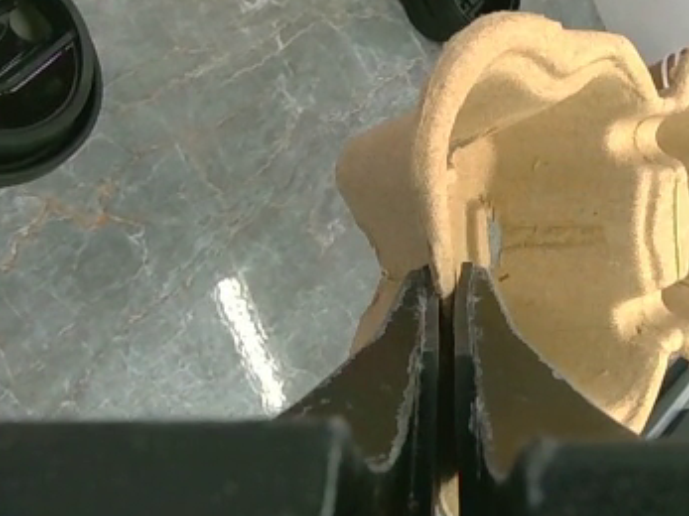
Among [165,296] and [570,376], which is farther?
[165,296]

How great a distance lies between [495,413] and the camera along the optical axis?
3.15 inches

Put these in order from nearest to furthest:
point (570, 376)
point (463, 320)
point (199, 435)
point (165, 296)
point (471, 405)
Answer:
point (199, 435) → point (471, 405) → point (463, 320) → point (570, 376) → point (165, 296)

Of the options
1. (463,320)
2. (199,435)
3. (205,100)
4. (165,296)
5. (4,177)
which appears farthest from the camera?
(205,100)

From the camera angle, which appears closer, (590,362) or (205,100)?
(590,362)

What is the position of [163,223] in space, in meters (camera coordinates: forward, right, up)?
(0.426, -0.093, 0.019)

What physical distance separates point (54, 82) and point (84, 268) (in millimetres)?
123

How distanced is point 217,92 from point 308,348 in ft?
0.523

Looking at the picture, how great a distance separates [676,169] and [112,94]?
0.314 metres

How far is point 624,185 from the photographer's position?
19.1 centimetres

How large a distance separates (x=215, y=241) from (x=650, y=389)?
29.4 centimetres

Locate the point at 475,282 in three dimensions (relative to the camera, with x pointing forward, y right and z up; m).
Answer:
(0.130, 0.022, -0.004)

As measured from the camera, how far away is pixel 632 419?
0.604 feet

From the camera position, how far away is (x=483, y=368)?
9.4 cm

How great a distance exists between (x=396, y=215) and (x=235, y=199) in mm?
319

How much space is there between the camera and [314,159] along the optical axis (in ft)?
1.647

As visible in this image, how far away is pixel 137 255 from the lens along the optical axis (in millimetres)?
414

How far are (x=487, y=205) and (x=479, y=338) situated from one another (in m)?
0.107

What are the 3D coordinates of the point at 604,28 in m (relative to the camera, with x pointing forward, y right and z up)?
(0.816, 0.287, 0.254)

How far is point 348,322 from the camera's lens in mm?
489

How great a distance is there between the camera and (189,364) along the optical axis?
0.418 m

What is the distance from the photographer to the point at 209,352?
42.7cm

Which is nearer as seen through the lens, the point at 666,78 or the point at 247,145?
the point at 666,78
